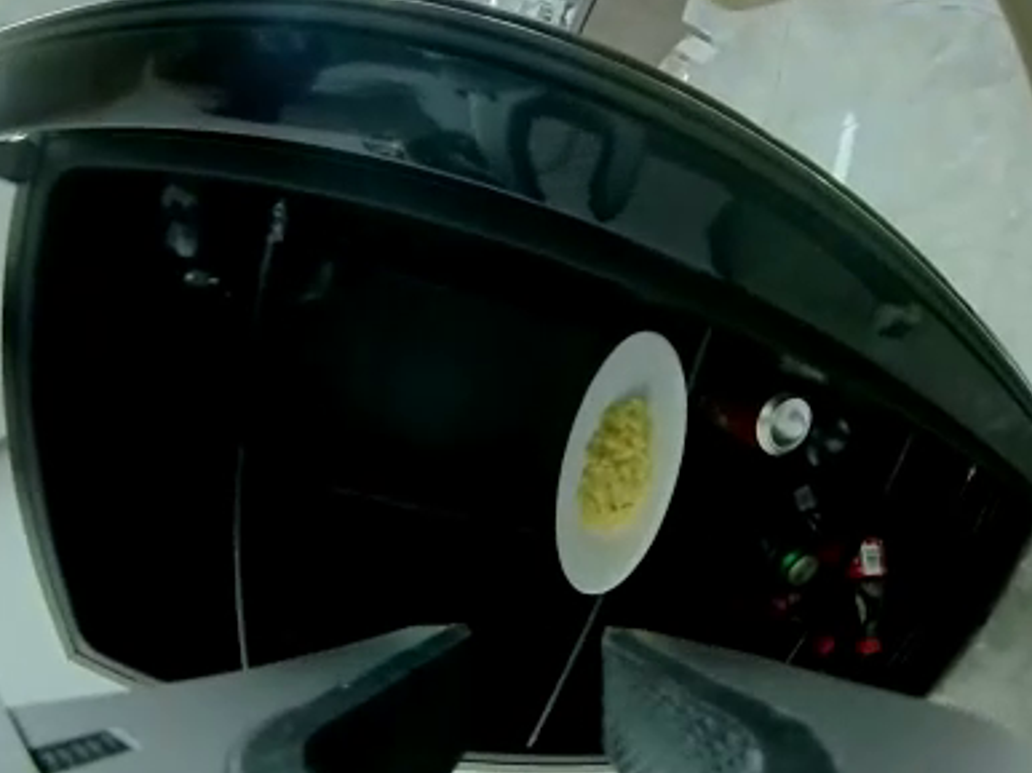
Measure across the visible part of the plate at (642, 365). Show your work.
Real size ≈ 14.6 cm
Opposite edges: (589, 593), (654, 334)
Size in pixels = sqrt((654 - 589)^2 + (593 - 334)^2) = 267 px
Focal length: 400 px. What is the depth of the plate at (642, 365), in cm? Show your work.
Depth = focal length * real size / size in pixels = 400 * 14.6 / 267 = 21.9 cm
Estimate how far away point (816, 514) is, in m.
0.454
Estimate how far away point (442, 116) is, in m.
0.093
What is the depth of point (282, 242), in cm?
14.5
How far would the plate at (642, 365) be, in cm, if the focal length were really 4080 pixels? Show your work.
Depth = focal length * real size / size in pixels = 4080 * 14.6 / 267 = 223.1 cm
